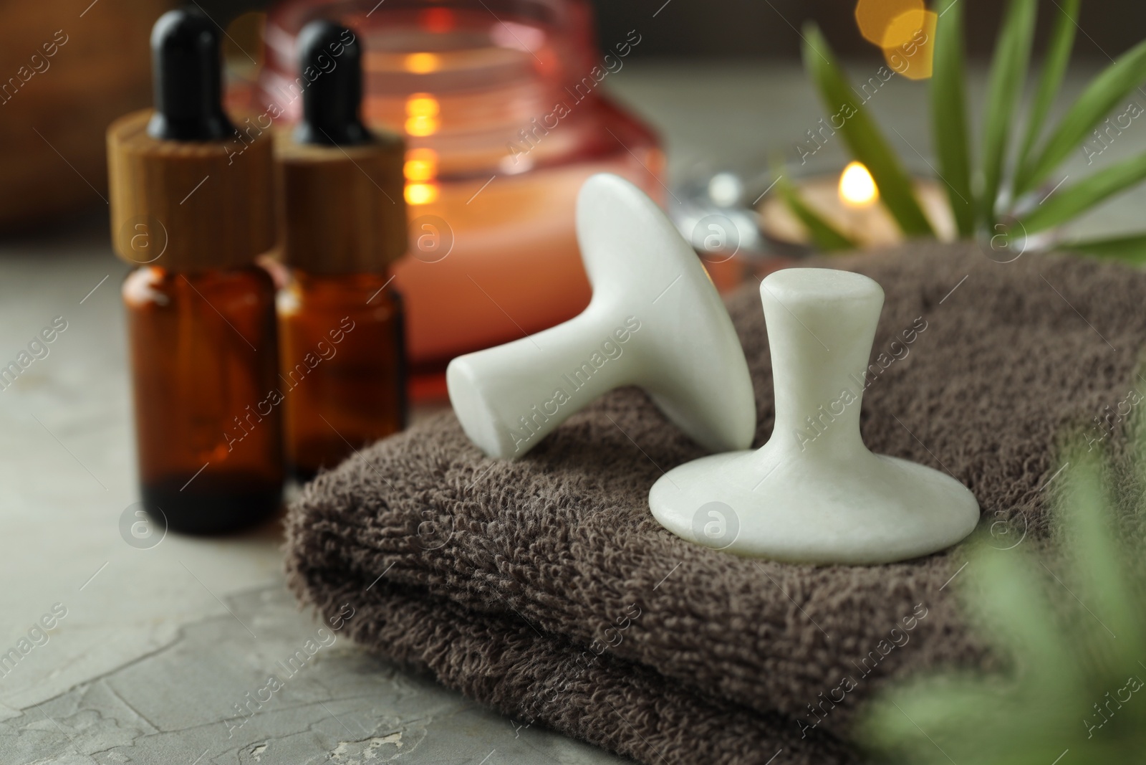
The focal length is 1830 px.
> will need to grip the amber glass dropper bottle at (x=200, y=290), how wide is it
0.028 metres
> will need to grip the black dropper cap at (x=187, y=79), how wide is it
0.012 metres
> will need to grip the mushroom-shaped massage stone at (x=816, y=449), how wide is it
0.049 metres
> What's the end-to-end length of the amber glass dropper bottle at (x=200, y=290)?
0.100 metres
